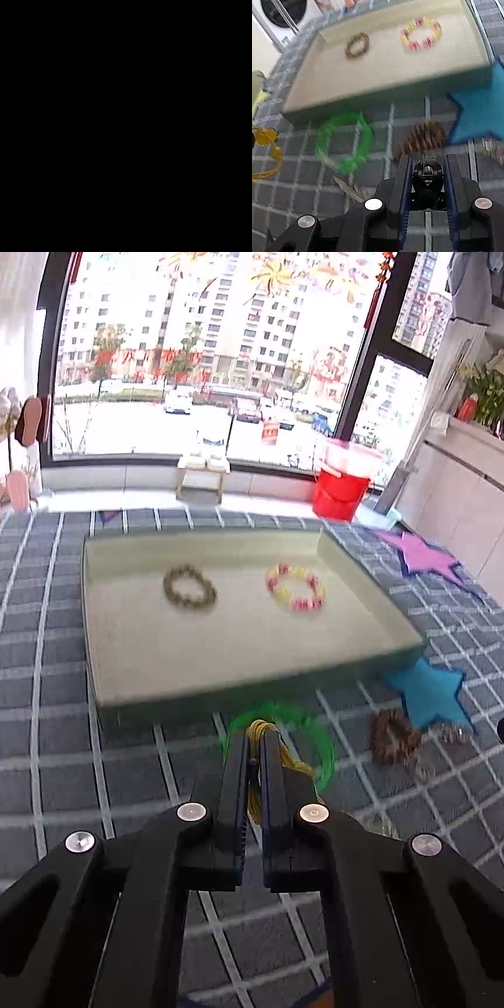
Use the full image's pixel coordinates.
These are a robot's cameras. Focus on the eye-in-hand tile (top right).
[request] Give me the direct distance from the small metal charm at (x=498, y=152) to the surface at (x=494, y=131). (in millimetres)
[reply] 24 millimetres
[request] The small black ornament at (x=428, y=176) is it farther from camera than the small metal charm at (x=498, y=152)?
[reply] no
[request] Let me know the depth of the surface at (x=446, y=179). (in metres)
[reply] 0.097 metres
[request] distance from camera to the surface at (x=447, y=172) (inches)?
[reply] 3.9 inches
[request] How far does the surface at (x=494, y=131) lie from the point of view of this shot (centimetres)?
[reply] 19.5 centimetres
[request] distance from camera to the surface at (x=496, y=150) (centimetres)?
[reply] 18.4 centimetres
